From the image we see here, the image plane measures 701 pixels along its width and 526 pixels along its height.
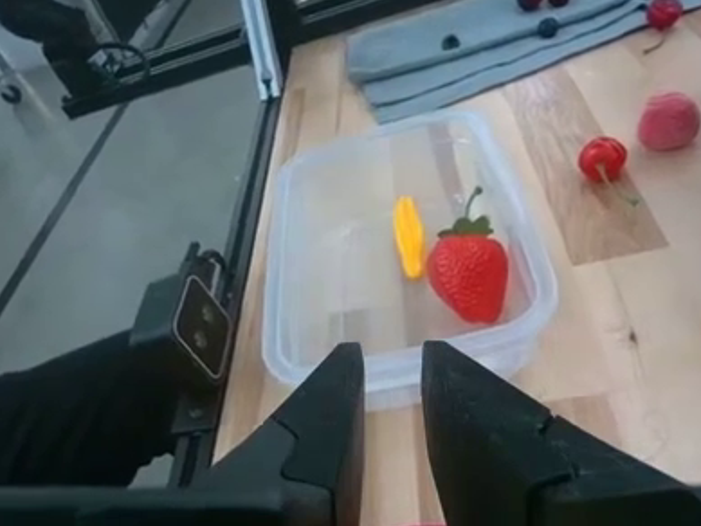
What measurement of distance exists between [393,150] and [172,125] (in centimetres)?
268.2

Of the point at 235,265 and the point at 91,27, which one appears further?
the point at 91,27

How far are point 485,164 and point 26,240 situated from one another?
2.547 m

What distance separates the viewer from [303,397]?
81 millimetres

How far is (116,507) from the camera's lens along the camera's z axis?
0.114ft

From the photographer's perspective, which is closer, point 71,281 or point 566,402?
point 566,402

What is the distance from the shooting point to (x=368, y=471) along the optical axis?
248mm

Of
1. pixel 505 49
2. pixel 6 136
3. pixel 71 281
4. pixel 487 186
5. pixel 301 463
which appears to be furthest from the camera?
pixel 6 136

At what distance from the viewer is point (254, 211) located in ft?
1.377

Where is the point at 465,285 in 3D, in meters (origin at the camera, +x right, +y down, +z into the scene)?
(0.053, 0.010, 0.270)

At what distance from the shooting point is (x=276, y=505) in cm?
3.5

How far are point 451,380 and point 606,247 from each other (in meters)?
0.242

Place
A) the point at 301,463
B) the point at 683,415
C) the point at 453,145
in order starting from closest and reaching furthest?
the point at 301,463 → the point at 683,415 → the point at 453,145

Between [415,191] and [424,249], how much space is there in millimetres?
48

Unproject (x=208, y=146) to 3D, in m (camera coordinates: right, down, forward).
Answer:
(-0.616, -0.502, 2.518)

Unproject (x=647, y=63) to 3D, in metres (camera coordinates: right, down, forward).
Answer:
(0.204, -0.137, 0.405)

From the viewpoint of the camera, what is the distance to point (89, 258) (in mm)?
2138

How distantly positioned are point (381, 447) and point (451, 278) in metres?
0.082

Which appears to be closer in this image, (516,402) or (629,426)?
(516,402)

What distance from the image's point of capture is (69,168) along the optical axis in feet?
9.224

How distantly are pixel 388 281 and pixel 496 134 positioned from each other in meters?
0.145

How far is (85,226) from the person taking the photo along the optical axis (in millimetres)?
2338

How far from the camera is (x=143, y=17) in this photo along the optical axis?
3.665m
